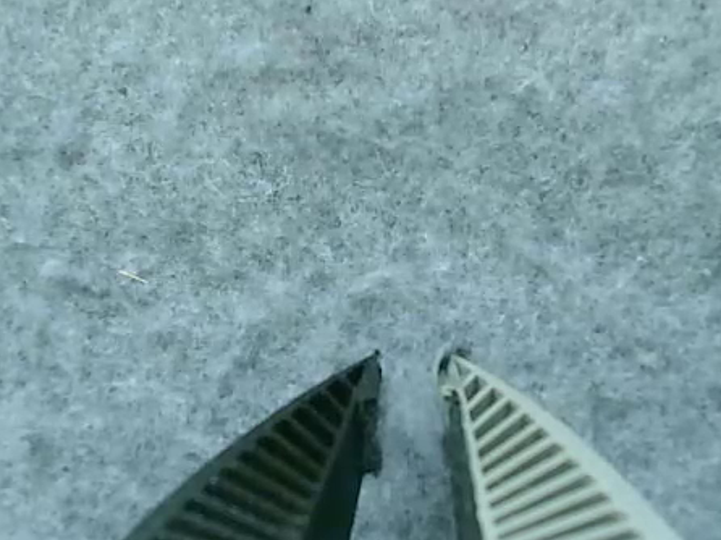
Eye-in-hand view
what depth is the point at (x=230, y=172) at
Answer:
14.9 cm
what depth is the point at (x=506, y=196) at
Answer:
13.5 cm
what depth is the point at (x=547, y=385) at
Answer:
13.1 cm
